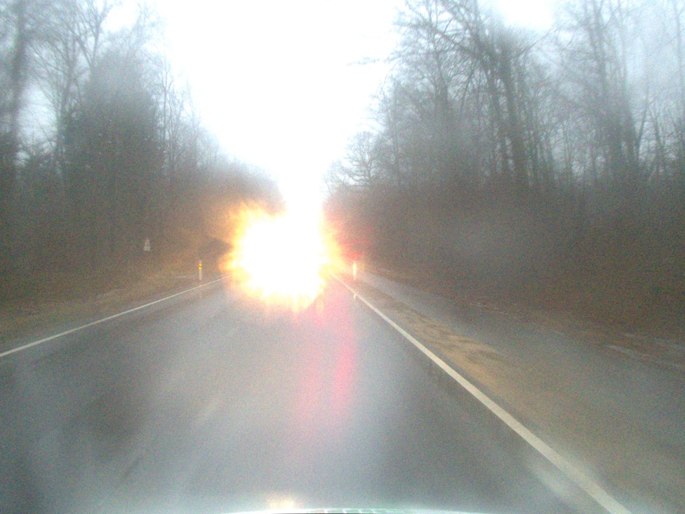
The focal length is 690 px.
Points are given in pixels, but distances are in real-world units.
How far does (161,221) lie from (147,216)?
199 centimetres

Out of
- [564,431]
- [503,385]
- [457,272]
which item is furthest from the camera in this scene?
[457,272]

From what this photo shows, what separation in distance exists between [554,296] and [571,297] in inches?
59.3

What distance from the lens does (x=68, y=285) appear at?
3037 cm

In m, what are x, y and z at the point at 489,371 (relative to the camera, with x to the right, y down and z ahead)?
(2.01, 1.48, 9.49)

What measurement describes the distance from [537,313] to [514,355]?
8.76 meters

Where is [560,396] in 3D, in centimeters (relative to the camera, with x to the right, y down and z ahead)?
(253, 154, 810)

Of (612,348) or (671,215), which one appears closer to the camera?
(612,348)

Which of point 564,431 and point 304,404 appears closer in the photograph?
point 564,431

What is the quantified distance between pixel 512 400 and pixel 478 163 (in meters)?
27.7

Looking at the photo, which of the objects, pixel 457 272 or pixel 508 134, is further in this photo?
pixel 457 272

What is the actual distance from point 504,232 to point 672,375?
26.2 metres

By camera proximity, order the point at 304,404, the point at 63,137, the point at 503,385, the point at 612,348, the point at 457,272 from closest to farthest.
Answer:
1. the point at 304,404
2. the point at 503,385
3. the point at 612,348
4. the point at 63,137
5. the point at 457,272

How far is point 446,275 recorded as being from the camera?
4194 centimetres

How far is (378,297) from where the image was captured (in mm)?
24912

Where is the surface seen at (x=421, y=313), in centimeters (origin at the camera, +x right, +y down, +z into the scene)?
(208, 141, 1815)

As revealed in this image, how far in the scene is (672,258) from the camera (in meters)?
19.4

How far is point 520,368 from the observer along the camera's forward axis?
1014cm

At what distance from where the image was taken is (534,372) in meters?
9.88

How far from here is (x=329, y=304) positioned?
29.9 meters

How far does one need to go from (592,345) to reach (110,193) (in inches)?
1891

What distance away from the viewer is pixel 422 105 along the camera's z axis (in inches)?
1768

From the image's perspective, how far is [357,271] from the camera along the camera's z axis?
37.8 metres
